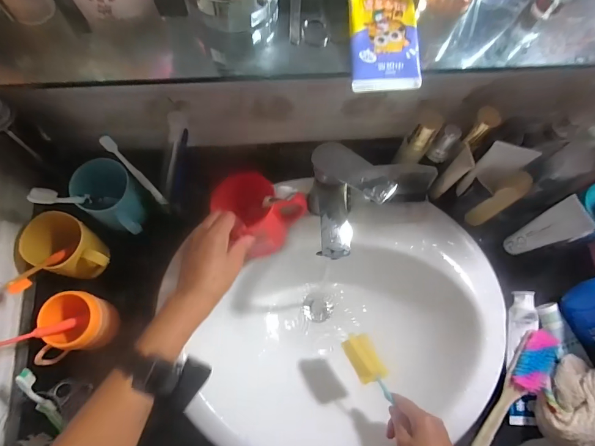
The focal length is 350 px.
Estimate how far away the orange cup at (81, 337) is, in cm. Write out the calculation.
Edges: (36, 324), (119, 324)
Real span across the view: about 12.0 cm
Span in the image = 119 - 36 = 83 px
Depth = focal length * real span / span in the image = 350 * 12.0 / 83 = 50.6 cm
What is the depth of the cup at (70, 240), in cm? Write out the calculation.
Edges: (17, 237), (110, 255)
Real span across the view: about 14.1 cm
Span in the image = sqrt((110 - 17)^2 + (255 - 237)^2) = 95 px
Depth = focal length * real span / span in the image = 350 * 14.1 / 95 = 51.9 cm
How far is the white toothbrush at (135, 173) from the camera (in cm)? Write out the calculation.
Edges: (100, 136), (167, 205)
Real span across the view: about 13.9 cm
Span in the image = sqrt((167 - 100)^2 + (205 - 136)^2) = 96 px
Depth = focal length * real span / span in the image = 350 * 13.9 / 96 = 50.7 cm
